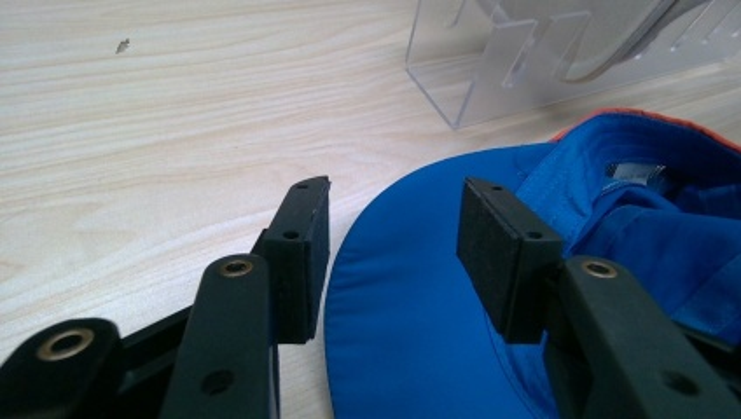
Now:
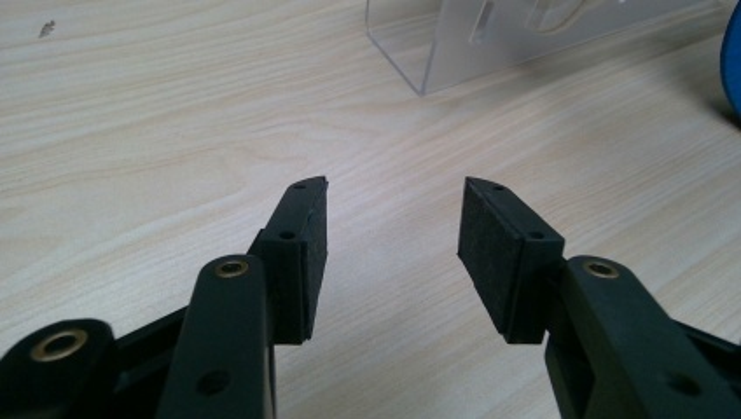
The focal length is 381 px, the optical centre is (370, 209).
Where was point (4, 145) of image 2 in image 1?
[86, 147]
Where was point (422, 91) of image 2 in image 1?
[456, 125]
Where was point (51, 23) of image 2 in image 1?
[126, 41]
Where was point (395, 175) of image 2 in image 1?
hidden
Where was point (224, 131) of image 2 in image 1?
[278, 148]
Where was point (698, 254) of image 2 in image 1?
hidden
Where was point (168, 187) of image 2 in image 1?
[229, 195]
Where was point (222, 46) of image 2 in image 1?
[277, 71]
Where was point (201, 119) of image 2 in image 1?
[258, 136]
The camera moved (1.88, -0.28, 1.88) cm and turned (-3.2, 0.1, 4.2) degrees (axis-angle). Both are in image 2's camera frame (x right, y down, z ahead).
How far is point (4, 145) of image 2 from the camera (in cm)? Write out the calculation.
Match in image 1: (86, 147)
Lens distortion: small
With the camera's turn undone = (86, 147) rotated by (3.2, -0.1, -4.2) degrees = (78, 146)
Shift in x = 78 − 4 = 74 px
Pixels from centre = 78 − 370 = -292 px
Depth = (focal length × move right − pixels from centre × move ahead) ÷ shift = (381 × 1.88 − (-292) × 1.88) ÷ 74 = (716.28 − (-548.96)) ÷ 74 = 1265.24 ÷ 74 = 17.1 cm
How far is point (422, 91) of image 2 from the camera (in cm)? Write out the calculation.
Match in image 1: (456, 125)
Lens distortion: small
With the camera's turn undone = (456, 125) rotated by (3.2, -0.1, -4.2) degrees = (449, 96)
Shift in x = 449 − 422 = 27 px
Pixels from centre = 449 − 370 = 79 px
Depth = (focal length × move right − pixels from centre × move ahead) ÷ shift = (381 × 1.88 − 79 × 1.88) ÷ 27 = (716.28 − 148.52) ÷ 27 = 567.76 ÷ 27 = 21.0 cm
